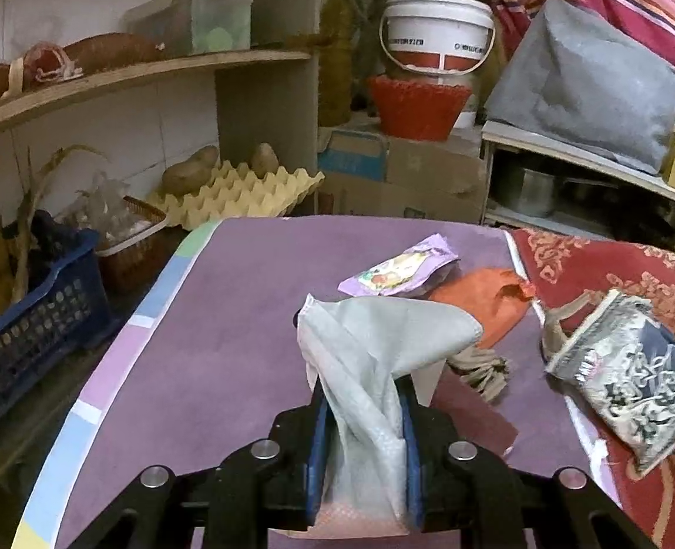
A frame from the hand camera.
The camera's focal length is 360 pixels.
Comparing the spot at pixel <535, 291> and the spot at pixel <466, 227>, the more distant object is the spot at pixel <466, 227>.
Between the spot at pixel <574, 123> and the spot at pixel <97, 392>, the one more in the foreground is the spot at pixel <97, 392>.
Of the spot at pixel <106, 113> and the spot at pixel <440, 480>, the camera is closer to the spot at pixel <440, 480>.
